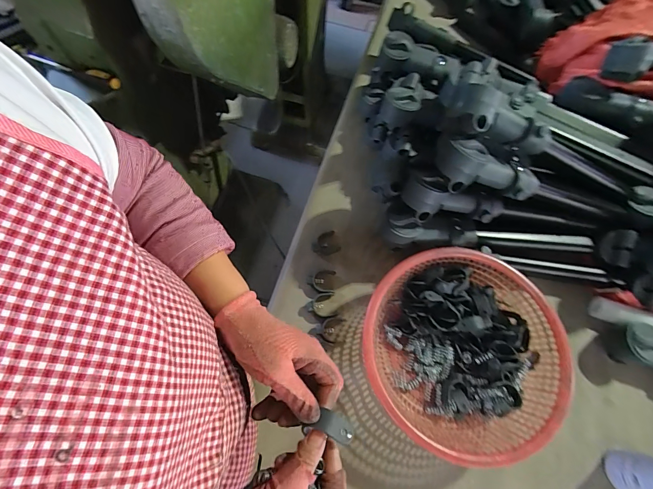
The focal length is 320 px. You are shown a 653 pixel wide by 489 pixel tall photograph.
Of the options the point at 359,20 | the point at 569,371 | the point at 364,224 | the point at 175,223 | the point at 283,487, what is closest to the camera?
the point at 283,487

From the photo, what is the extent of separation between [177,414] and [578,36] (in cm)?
97.2

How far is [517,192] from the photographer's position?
1.563ft

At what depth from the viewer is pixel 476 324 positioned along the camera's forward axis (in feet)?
1.663

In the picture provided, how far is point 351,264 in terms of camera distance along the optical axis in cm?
61.3

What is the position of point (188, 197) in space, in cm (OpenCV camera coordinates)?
(-14.5, -4.9, 33.6)

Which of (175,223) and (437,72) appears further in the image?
(437,72)

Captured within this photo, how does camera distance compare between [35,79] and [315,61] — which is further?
[315,61]

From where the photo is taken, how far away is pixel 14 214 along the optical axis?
150mm

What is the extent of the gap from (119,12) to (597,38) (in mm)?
938

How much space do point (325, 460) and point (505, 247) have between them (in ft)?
1.531

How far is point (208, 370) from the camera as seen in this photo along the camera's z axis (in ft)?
0.794

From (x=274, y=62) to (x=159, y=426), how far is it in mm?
978

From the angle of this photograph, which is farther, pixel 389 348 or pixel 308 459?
pixel 389 348

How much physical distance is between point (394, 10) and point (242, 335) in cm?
78.7

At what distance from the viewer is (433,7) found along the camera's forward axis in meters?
0.927

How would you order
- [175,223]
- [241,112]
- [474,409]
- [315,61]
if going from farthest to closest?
[241,112]
[315,61]
[474,409]
[175,223]

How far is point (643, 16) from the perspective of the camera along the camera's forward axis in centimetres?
66.5

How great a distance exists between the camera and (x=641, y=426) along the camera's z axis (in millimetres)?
532

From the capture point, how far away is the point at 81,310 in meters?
0.161

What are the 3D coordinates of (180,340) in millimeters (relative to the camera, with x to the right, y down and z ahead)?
(-97, 64, 214)

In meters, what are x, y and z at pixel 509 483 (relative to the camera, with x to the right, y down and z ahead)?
(0.281, 0.366, 0.492)

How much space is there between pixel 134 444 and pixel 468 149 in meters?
0.481
